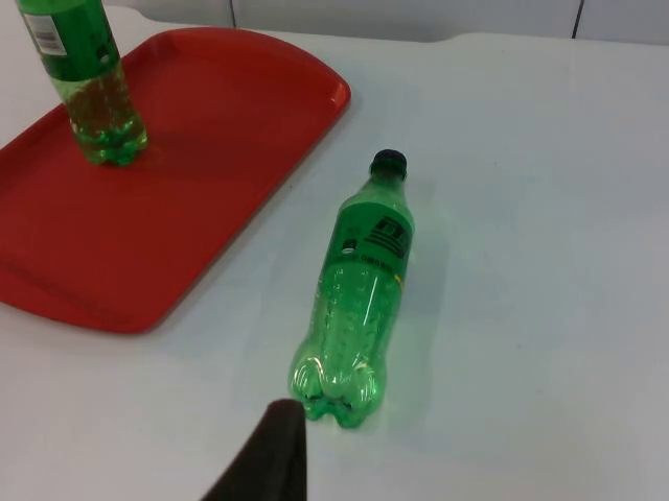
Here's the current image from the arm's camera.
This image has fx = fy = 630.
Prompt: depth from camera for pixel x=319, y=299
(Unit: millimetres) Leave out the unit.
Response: 441

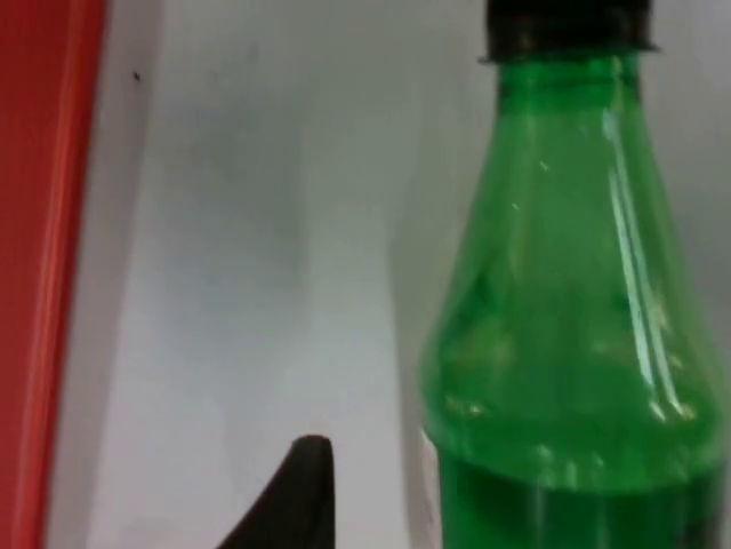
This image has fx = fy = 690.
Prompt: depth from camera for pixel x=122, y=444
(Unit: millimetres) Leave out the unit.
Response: 184

